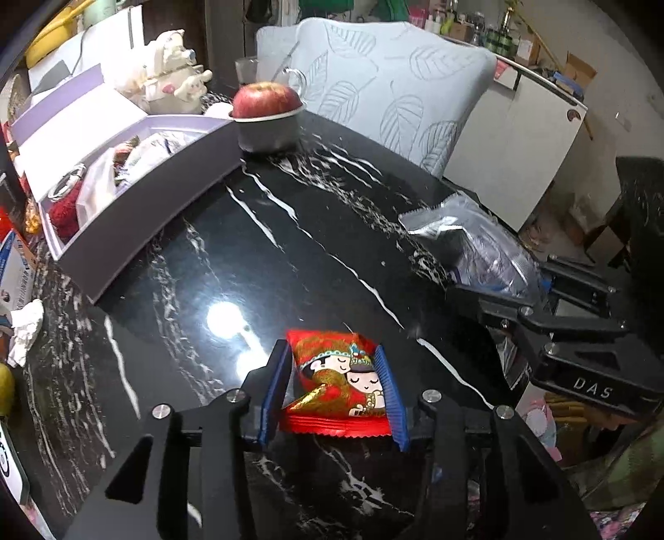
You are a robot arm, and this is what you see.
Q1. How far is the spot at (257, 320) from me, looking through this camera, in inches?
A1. 6.1in

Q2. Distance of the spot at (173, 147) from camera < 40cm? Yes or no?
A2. Yes

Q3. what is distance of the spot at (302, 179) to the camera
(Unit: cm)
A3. 24.3cm

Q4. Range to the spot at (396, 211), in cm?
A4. 22.4cm

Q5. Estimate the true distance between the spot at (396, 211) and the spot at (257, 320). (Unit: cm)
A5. 15.5cm

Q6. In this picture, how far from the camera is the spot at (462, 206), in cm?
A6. 14.0cm

